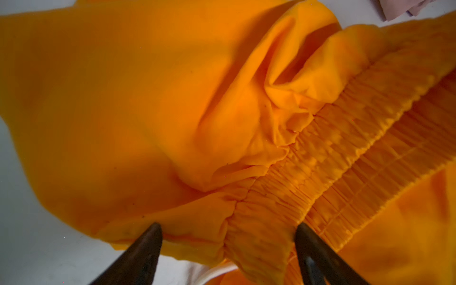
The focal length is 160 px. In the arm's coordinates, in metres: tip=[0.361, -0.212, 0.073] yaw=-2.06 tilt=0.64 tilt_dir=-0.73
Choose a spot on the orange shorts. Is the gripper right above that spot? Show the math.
Orange shorts: pixel (123, 98)
Going straight down, the gripper lands at: (223, 226)
Gap right in the image ≈ -0.065 m
Gap up in the image ≈ 0.076 m
Image right, in the arm's axes = (cos(yaw), sin(yaw)) = (cos(-2.06), sin(-2.06)) = (-0.470, -0.883)
Image up, in the arm's axes = (-sin(yaw), cos(yaw)) = (0.883, -0.470)
Move = gap right × image right + gap up × image up = -0.065 × (-0.470, -0.883) + 0.076 × (0.883, -0.470) = (0.098, 0.022) m
Target = tip + move = (0.361, -0.212) + (0.098, 0.022) = (0.459, -0.190) m
Distance to move = √(0.098² + 0.022²) = 0.100 m
Lined up (within 0.02 m)? 0.100 ≥ 0.02, so no
